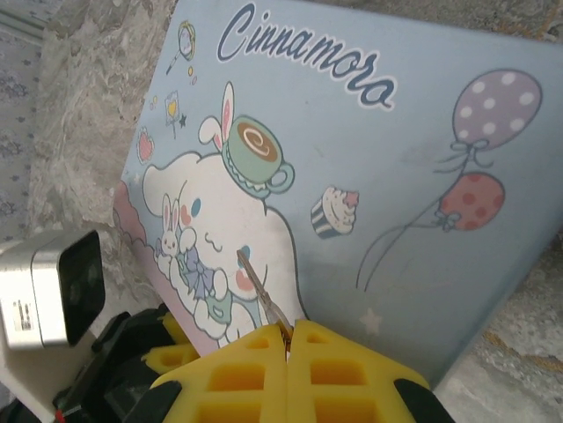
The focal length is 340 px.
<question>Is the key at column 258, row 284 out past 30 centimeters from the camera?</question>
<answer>no</answer>
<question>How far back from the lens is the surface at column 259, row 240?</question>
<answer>0.119 meters</answer>
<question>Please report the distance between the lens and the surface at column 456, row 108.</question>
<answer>0.081 meters</answer>
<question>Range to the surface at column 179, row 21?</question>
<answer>0.160 meters</answer>
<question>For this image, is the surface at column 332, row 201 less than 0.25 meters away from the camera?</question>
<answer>yes</answer>
